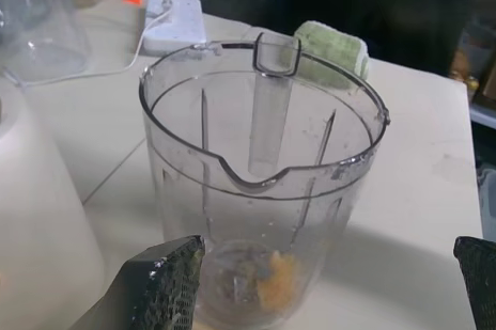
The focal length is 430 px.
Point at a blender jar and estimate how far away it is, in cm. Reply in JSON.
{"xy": [264, 132], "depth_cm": 29.5}
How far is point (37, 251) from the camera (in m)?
0.24
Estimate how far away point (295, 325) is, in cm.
32.4
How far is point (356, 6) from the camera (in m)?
0.86
